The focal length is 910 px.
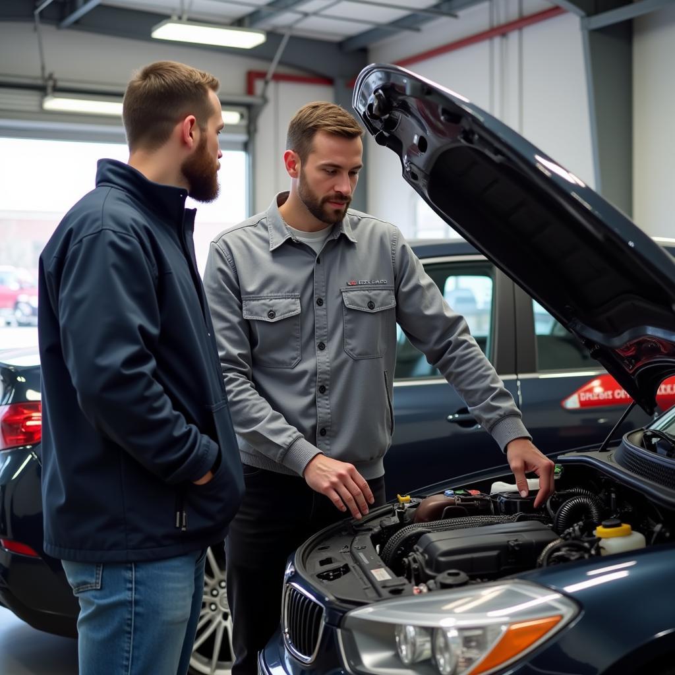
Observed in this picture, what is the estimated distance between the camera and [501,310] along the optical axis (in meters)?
3.54

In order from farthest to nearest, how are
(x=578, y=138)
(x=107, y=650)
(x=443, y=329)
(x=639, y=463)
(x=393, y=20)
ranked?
1. (x=393, y=20)
2. (x=578, y=138)
3. (x=443, y=329)
4. (x=639, y=463)
5. (x=107, y=650)

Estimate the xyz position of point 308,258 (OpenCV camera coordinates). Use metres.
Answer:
(-0.08, -0.21, 2.44)

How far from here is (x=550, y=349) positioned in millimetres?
3613

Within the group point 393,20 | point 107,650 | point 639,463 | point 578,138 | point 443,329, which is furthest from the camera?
point 393,20

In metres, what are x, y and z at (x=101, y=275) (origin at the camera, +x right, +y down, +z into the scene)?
(-0.42, -0.11, 1.63)

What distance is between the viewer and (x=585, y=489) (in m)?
2.23

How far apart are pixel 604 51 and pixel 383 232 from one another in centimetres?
619

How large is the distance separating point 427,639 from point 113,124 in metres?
9.74

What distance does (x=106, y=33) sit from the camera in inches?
396

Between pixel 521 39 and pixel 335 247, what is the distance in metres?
7.52

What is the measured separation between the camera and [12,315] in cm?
1055

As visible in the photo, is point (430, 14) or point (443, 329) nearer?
point (443, 329)

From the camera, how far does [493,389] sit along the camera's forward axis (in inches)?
94.1

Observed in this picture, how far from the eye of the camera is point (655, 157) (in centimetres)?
788

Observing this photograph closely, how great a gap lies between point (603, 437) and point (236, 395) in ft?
5.75

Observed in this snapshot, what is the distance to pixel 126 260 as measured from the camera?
1.66 m

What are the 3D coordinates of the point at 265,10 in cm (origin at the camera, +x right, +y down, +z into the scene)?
(-78, -355, 991)

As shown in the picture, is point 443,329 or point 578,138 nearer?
point 443,329

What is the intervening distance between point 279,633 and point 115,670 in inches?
19.5

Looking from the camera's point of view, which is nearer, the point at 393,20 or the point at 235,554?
the point at 235,554

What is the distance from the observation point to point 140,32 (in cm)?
1012

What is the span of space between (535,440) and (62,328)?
2150 millimetres
